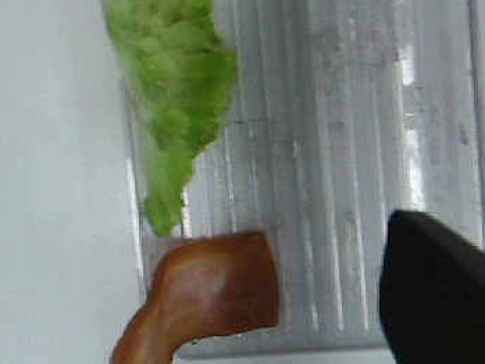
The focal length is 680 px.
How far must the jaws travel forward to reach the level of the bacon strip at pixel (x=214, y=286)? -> 6.0 in
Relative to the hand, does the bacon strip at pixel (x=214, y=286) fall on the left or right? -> Right
